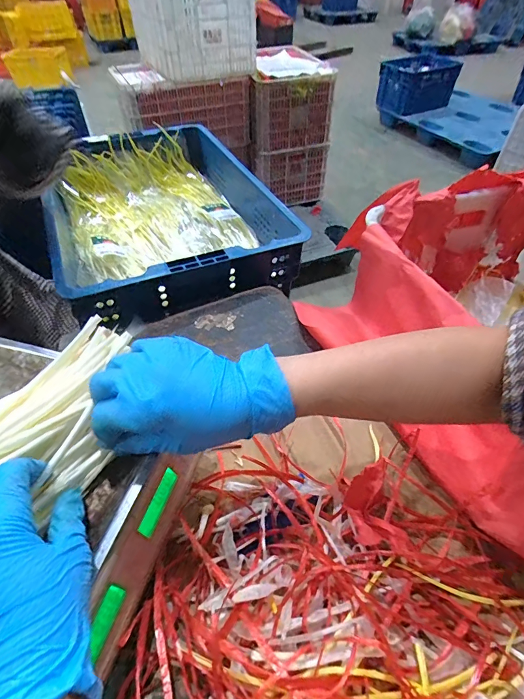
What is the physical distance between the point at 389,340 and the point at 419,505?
0.178 meters

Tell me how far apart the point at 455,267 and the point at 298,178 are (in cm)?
153.0

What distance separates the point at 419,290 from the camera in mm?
503

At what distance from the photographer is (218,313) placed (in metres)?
0.561

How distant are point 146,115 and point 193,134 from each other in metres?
0.981

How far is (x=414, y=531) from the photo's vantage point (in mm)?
350

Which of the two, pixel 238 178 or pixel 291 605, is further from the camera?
pixel 238 178

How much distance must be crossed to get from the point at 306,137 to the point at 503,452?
6.377 feet

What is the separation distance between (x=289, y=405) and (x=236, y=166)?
2.283ft

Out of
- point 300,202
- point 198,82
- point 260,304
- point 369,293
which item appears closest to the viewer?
point 260,304

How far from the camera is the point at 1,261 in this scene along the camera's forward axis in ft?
2.464

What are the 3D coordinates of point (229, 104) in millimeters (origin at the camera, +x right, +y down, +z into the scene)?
(-153, -1134, 1751)

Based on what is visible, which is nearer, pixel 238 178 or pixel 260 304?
pixel 260 304

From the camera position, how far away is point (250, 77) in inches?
64.29

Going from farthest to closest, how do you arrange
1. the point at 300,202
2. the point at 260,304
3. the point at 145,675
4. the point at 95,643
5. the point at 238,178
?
the point at 300,202, the point at 238,178, the point at 260,304, the point at 145,675, the point at 95,643

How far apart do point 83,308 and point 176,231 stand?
0.335 m

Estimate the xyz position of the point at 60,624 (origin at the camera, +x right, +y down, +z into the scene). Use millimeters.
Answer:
(-99, 135, 186)

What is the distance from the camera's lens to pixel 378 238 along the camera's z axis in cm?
58.5

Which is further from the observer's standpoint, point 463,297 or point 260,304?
point 463,297

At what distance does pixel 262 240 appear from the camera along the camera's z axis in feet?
2.506

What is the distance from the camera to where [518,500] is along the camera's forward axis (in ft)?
1.125

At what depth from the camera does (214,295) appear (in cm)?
63.3

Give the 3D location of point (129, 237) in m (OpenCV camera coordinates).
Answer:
(-0.289, -0.243, 0.823)
